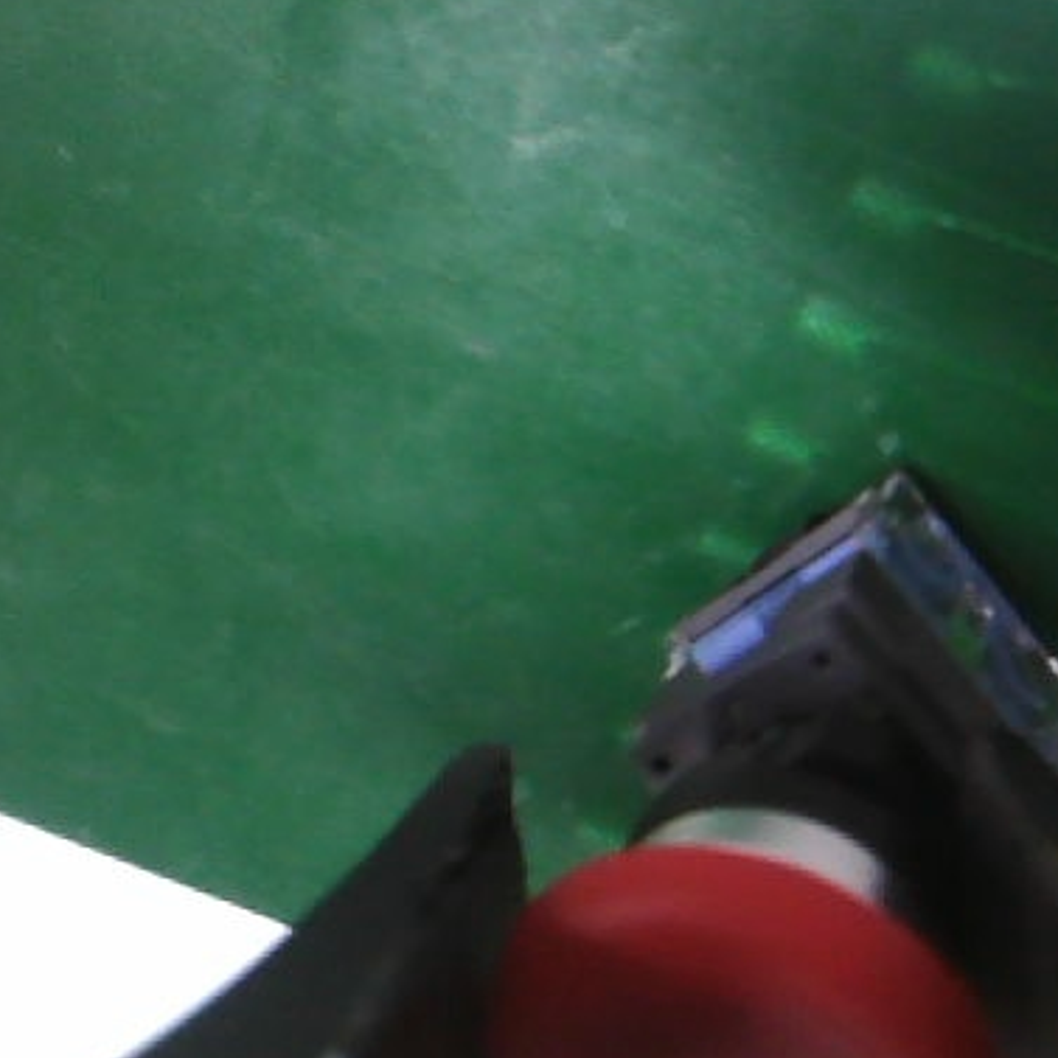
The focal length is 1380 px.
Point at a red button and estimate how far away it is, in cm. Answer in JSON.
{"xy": [705, 1014], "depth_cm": 8.6}
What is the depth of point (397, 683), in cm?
17.4
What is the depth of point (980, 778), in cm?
10.4
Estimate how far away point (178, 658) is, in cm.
17.5
